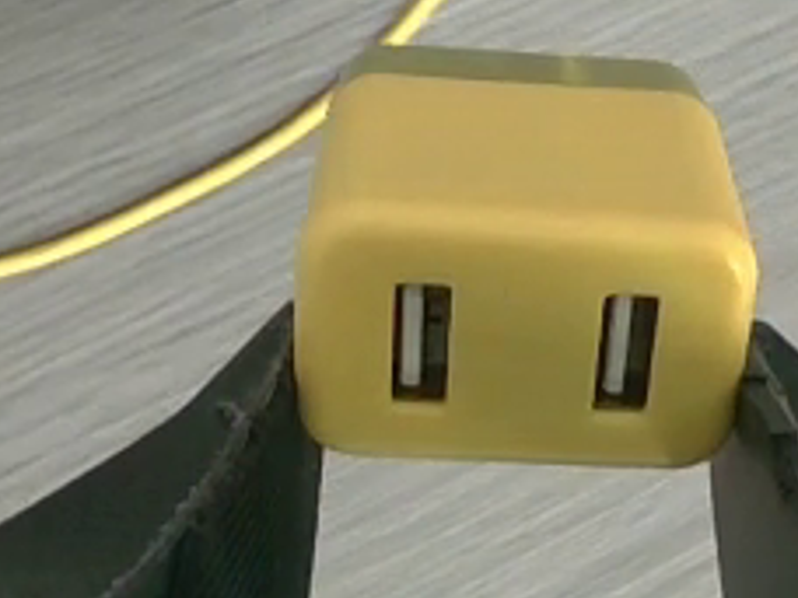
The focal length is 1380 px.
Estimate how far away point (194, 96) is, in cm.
22.7
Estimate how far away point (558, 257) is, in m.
0.119
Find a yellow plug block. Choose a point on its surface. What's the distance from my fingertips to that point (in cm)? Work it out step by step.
Where the fingertips would meet: pixel (532, 333), depth ≈ 14.9 cm
Yellow plug block: pixel (526, 264), depth ≈ 11.9 cm
Forward = object depth - fingertip depth = 11.9 - 14.9 = -3.0 cm
Right of the fingertips ≈ 0.0 cm
Down from the fingertips ≈ -1.0 cm
Total distance = √(forward² + right² + down²) = √((-3.0)² + 0.0² + (-1.0)²) = 3.2 cm
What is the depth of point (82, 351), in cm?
23.7
